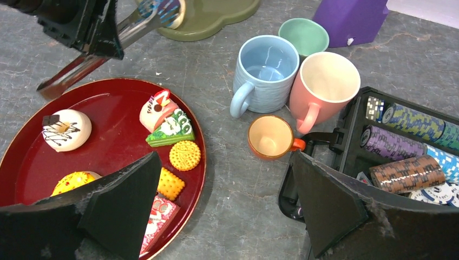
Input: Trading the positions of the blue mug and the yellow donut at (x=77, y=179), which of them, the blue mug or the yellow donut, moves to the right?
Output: The yellow donut
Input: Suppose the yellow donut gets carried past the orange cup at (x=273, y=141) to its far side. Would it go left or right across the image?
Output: Right
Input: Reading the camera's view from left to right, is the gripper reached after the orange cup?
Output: No
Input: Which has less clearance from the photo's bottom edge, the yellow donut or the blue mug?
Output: The yellow donut
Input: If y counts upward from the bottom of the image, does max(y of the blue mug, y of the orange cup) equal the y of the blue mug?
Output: Yes
